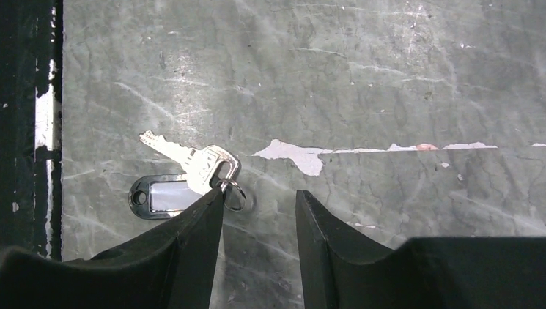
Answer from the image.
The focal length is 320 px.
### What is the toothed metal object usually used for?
Opening a lock

### Find the distance between pixel (5, 139) and the camera. Use a full sentence.
In this image, the depth of pixel (5, 139) is roughly 6.5 inches.

### Quick one: depth of pixel (410, 143)? Use a full sentence.
Pixel (410, 143) appears at a camera distance of 6.0 inches.

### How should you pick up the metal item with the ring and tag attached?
Close the fingers gently around the ring or the tag and lift slowly so nothing slips or snags.

### What's the depth to the key at (189, 157)? Use a full sentence.
The range from the camera to the key at (189, 157) is 6.3 inches.

### Tell me how far it is between pixel (489, 57) and the key at (189, 157). Use a full sentence.
Measured in 3D, the distance from pixel (489, 57) to the key at (189, 157) is 6.1 inches.

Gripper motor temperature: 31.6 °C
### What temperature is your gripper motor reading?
31.6 °C

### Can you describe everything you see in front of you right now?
I'm looking at a worn grey surface with pale scratches and a line of chipped, pinkish-white patches. A silver key on a ring with a dark-rimmed tag lies on it towards the left. My two dark gripper fingers show at the bottom, and a black strip with pale worn marks runs down the left edge.

